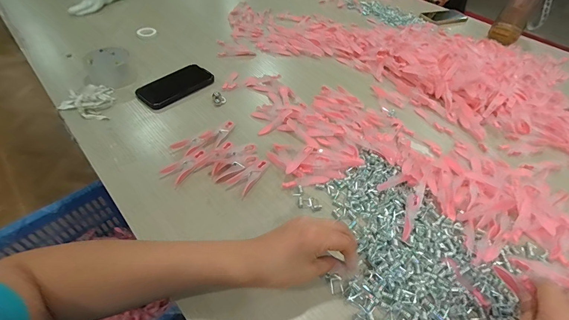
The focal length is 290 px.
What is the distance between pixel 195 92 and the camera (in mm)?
572

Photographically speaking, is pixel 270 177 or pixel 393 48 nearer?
pixel 270 177

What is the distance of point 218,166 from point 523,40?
38.06 inches

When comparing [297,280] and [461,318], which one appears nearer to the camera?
[297,280]

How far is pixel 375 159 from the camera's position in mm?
481

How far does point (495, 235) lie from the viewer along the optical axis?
39.9cm

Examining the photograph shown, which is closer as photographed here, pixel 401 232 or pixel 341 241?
pixel 341 241

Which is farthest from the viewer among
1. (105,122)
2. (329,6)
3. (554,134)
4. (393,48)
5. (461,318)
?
(329,6)

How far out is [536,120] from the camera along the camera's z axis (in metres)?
0.581

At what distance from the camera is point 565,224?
1.345 feet

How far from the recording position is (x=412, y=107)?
0.611 metres

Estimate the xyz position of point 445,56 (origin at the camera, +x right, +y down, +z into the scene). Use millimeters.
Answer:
(354, -228, 639)

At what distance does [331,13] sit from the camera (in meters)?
0.910

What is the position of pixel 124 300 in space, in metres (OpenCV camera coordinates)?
(-0.162, 0.141, 0.293)

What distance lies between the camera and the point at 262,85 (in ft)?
1.996

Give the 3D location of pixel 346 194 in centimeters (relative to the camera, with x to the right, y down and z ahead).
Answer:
(9.4, 5.2, 44.2)

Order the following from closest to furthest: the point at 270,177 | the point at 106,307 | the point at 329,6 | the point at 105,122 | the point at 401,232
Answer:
the point at 106,307 → the point at 401,232 → the point at 270,177 → the point at 105,122 → the point at 329,6

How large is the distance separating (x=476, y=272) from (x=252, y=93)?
1.540 feet

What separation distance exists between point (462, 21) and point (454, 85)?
1.578 ft

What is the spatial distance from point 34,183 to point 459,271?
56.77 inches

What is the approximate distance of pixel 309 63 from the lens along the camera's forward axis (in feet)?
2.297

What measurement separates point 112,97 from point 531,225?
715mm

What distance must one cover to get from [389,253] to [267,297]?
0.530 feet
